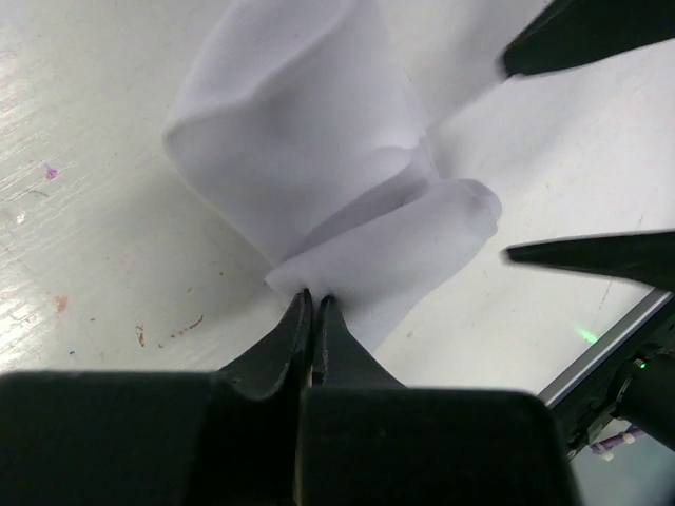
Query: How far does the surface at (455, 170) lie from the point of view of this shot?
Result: 0.184 metres
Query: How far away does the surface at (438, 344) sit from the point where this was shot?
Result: 0.223 metres
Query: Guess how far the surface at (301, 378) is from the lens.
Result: 0.079 metres
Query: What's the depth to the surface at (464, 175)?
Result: 0.188 metres
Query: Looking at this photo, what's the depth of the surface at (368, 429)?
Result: 0.032 metres
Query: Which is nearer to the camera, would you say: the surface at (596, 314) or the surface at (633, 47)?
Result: The surface at (633, 47)
